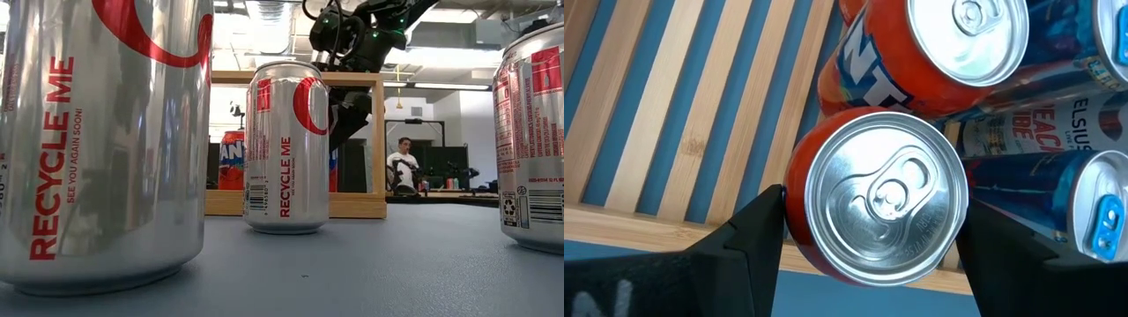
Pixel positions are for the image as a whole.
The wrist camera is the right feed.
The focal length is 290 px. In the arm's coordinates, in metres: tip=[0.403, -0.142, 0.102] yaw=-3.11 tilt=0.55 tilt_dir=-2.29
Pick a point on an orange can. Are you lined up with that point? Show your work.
Orange can: pixel (878, 198)
Going straight down, the gripper lands at: (879, 206)
Error right in the picture ~ -0.012 m
Error up in the picture ~ 0.006 m
Picture right, in the arm's axes = (cos(yaw), sin(yaw)) = (cos(-3.11), sin(-3.11)) = (-1.000, -0.032)
Picture up, in the arm's axes = (-sin(yaw), cos(yaw)) = (0.032, -1.000)
Move = error right * picture right + error up * picture up = -0.012 * (-1.000, -0.032) + 0.006 * (0.032, -1.000) = (0.012, -0.006) m
New position = tip + move = (0.403, -0.142) + (0.012, -0.006) = (0.415, -0.148) m
Length of the move = sqrt(0.012**2 + (-0.006)**2) = 0.013 m
Lined up (within 0.02 m)? 0.013 < 0.02, so yes
